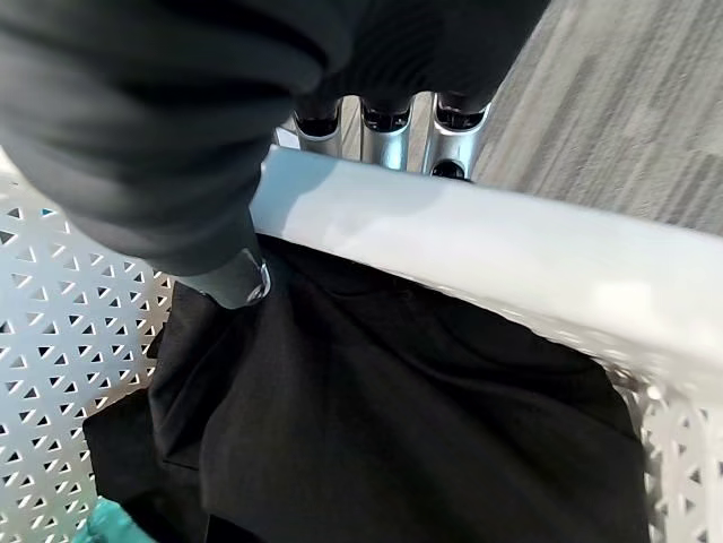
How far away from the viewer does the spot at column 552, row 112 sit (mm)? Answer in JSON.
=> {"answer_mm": 657}
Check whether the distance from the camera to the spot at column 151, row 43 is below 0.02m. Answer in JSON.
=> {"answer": false}
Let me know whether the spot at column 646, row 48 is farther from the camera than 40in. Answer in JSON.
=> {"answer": false}
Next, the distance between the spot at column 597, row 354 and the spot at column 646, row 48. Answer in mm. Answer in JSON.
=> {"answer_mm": 741}
